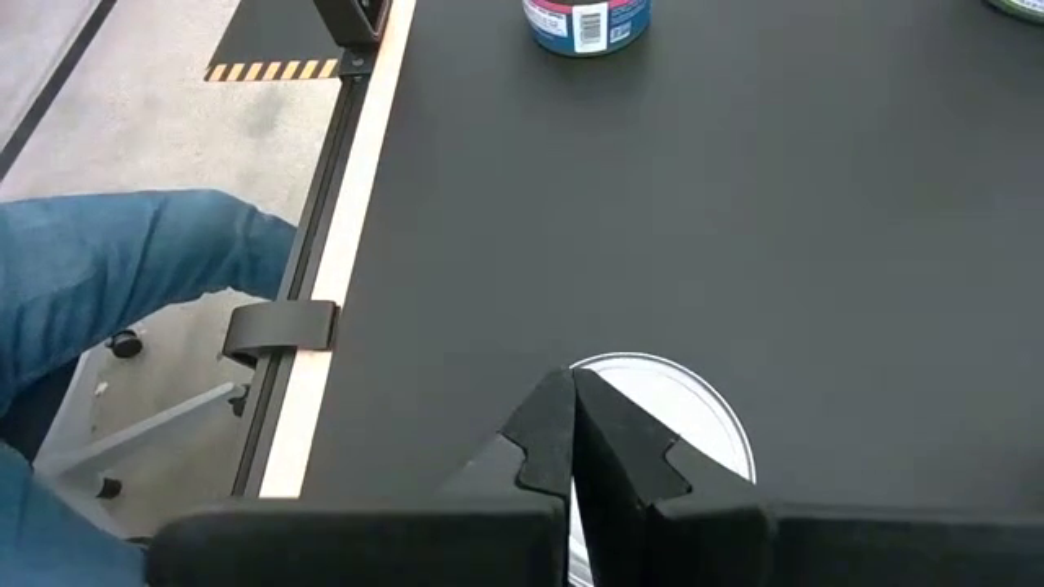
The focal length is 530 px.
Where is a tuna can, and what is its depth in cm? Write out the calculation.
Pixel: (581, 26)
Endpoints: (532, 28), (645, 28)
Apparent size = 645 - 532 = 113 px
Real size ≈ 6.8 cm
Distance = focal length · real size / apparent size = 530 · 6.8 / 113 = 31.9 cm
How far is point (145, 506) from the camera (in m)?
1.05
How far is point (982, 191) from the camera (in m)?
0.25
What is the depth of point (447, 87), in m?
0.33
